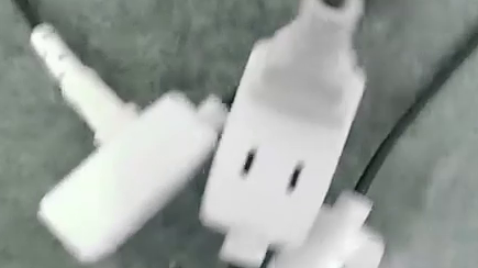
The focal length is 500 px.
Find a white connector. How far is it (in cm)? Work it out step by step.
Position in the image: (301, 87)
Edges: (233, 106), (343, 145)
Span in the image = √((343 − 233)² + (145 − 106)²) = 117 px
Real span ≈ 2.8 cm
Depth = focal length × real span ÷ span in the image = 500 × 2.8 ÷ 117 = 12.0 cm
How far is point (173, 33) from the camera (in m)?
0.16
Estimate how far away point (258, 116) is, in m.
0.12
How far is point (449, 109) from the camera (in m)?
0.17
